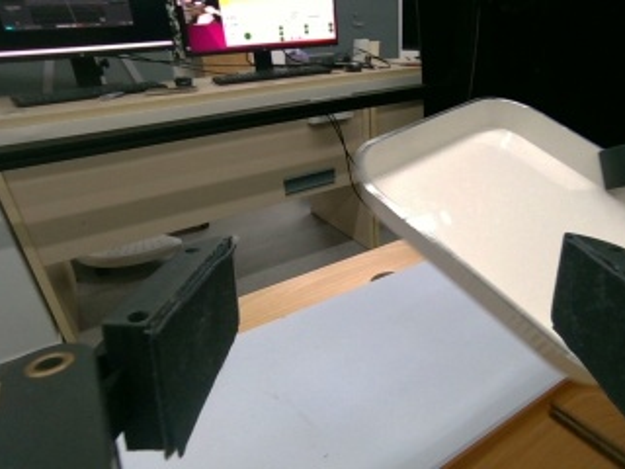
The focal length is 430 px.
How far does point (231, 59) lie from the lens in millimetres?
1688

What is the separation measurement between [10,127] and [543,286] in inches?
49.01

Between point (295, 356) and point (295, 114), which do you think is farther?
point (295, 114)

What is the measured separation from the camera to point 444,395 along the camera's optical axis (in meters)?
0.32

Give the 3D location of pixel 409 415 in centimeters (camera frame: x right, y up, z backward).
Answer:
(7.2, -13.5, -31.0)

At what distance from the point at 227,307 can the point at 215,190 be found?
135.6 cm

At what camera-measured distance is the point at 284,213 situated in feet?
7.40

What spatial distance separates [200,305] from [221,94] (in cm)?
128.7

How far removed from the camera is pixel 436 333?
1.276 feet

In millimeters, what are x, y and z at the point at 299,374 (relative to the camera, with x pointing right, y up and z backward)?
(-10, -119, -363)

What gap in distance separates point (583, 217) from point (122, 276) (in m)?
1.84

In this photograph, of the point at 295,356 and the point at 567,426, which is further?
the point at 295,356

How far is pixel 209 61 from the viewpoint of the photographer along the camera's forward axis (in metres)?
1.68

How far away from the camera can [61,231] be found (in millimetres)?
1255

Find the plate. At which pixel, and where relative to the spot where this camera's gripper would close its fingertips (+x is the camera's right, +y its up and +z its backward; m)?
(510, 206), offset (0.087, 0.023, -0.108)

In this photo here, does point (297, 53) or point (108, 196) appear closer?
point (108, 196)

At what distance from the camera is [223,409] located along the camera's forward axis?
33.9 centimetres

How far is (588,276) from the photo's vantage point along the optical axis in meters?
0.08
